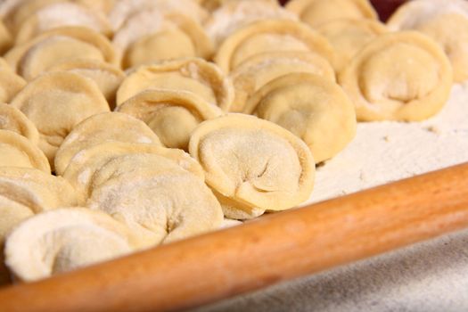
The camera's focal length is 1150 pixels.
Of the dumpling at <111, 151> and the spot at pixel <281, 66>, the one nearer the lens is the dumpling at <111, 151>.
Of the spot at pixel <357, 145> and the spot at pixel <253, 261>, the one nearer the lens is the spot at pixel <253, 261>.
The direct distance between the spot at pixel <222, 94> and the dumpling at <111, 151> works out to 2.7 inches.
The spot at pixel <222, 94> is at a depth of 17.0 inches.
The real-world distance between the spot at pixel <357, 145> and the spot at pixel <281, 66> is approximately 1.7 inches.
